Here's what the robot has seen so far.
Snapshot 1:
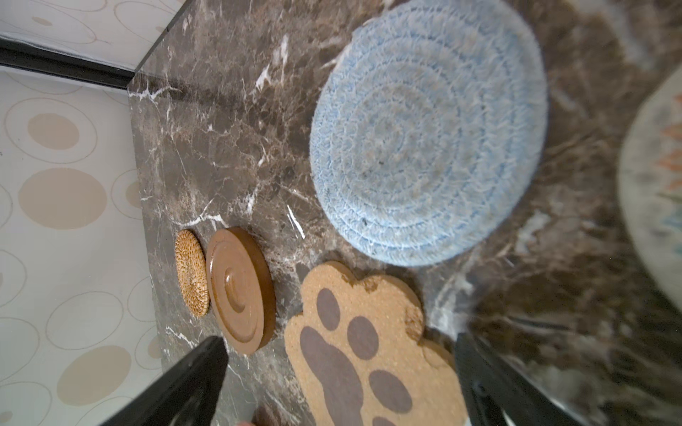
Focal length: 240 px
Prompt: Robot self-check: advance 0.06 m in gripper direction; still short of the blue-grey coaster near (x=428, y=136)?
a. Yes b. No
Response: b

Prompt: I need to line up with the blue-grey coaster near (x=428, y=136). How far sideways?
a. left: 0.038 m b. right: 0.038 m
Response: b

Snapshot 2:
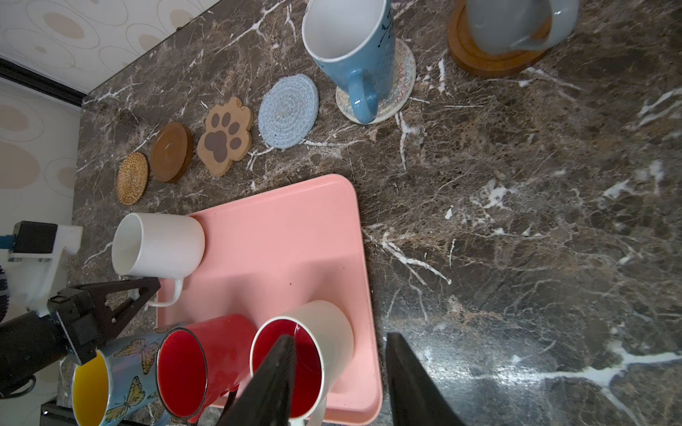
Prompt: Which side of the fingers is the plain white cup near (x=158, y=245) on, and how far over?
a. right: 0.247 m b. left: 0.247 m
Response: b

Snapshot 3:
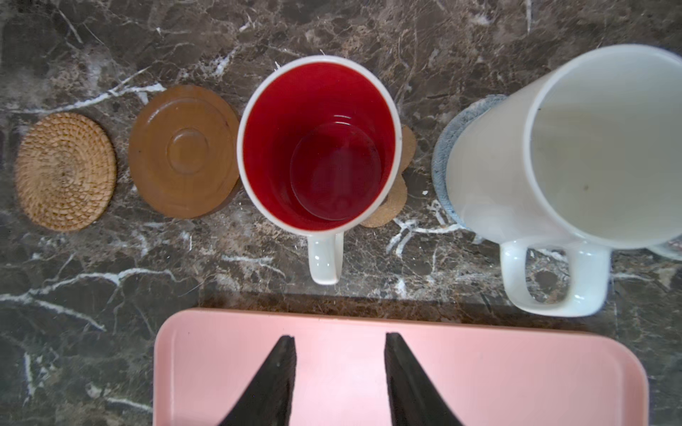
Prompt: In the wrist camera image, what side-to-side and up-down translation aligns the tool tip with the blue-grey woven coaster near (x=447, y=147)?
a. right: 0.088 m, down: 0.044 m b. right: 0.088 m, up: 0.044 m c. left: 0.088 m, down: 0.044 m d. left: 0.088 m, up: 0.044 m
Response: b

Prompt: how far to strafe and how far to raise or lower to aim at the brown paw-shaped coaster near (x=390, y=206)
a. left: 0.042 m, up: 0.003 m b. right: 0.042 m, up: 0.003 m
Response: b

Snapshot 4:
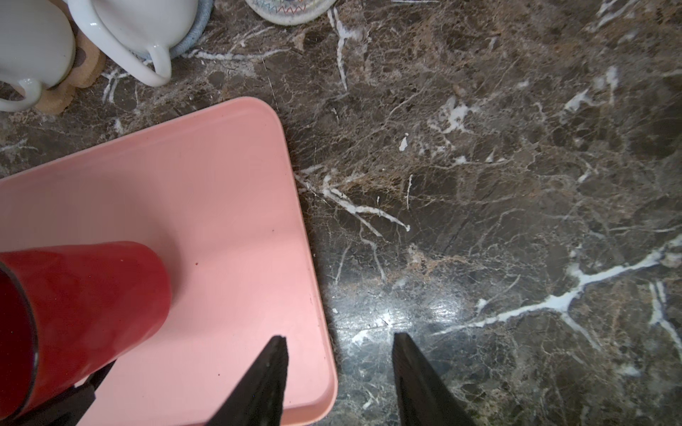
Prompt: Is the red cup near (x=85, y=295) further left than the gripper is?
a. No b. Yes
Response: b

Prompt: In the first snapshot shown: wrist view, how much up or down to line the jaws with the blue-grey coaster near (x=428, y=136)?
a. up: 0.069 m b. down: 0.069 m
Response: a

